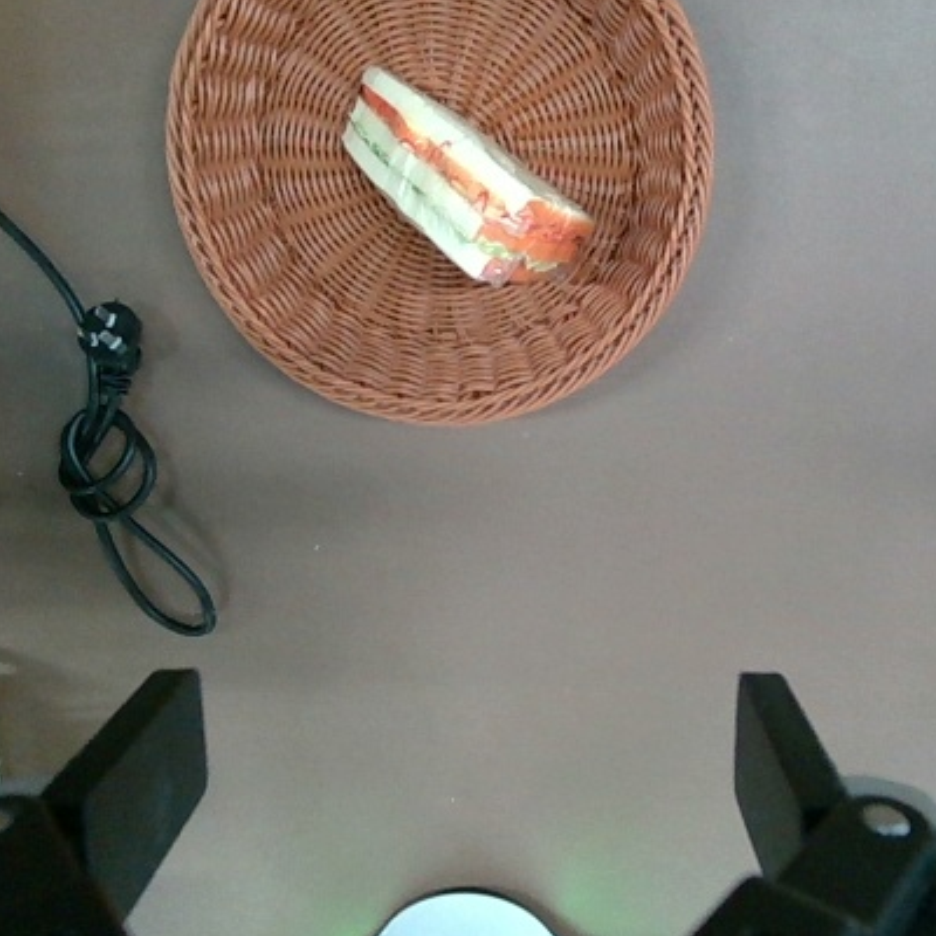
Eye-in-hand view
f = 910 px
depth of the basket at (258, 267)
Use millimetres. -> 523
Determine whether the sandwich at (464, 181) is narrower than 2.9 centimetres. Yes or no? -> no
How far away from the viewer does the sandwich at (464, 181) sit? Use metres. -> 0.438
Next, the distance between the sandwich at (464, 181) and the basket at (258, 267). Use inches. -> 6.1
